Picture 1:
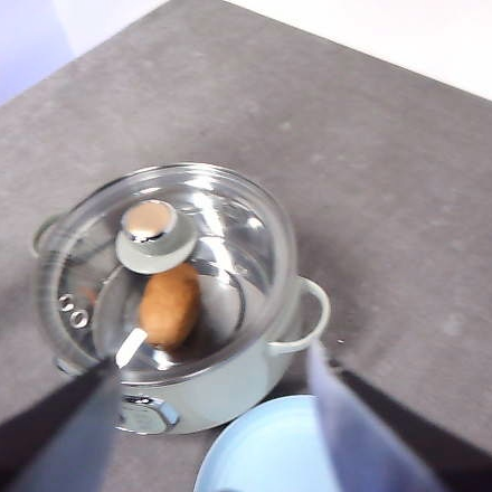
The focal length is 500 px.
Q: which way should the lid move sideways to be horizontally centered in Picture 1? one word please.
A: right
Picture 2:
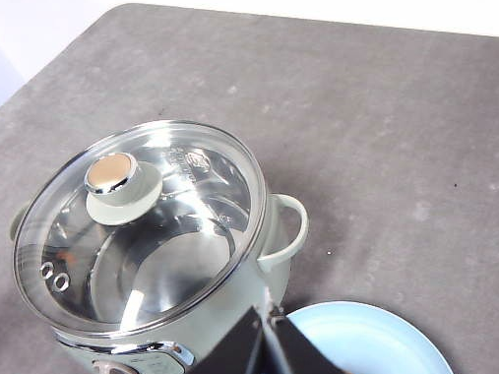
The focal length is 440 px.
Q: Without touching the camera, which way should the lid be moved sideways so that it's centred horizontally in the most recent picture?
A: right
